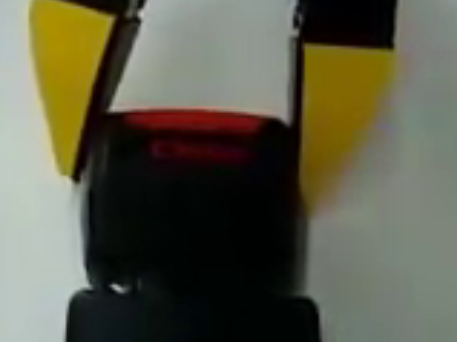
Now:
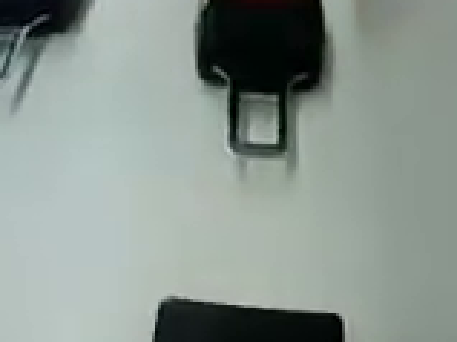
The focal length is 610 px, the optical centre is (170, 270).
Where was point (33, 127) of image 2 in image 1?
out of view
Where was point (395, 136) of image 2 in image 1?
hidden
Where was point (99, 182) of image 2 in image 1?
[12, 146]
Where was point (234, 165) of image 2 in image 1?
hidden
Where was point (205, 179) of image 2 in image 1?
hidden
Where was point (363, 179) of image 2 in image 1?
hidden
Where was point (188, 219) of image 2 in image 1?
hidden
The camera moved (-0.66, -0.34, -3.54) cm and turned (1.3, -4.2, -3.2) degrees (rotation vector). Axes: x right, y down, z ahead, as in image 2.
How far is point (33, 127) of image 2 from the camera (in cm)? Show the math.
Match in image 1: out of view, so can't triangulate
Depth by eye ≈ 22.1 cm
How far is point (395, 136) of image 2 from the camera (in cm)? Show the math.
Match in image 1: hidden, so can't triangulate
Depth by eye ≈ 21.4 cm
